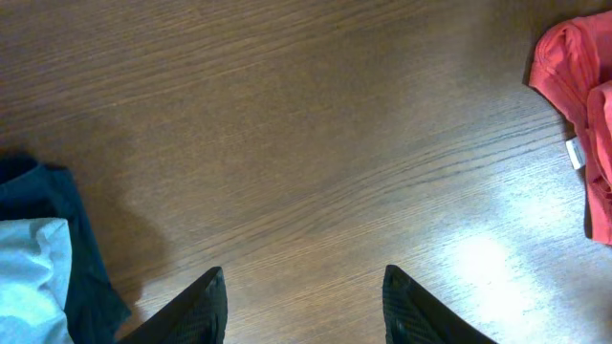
Between the surface at <416, 32> and the surface at <200, 204>, what's the distance? -> 259 mm
Estimate depth: the surface at <188, 180>. -> 286 mm
Range to the surface at <574, 268>? -> 348 mm
distance from camera to the surface at <200, 204>? -> 291 mm
What's the range from the camera to the surface at <253, 200>? -> 296 mm
From the viewpoint of this shot, is the surface at <416, 80> under 540 mm away? (yes/no) -> Yes
Estimate the distance from the camera to the surface at <416, 32>. -> 288 mm
Estimate the distance from the camera to the surface at <475, 211>. -> 323 mm
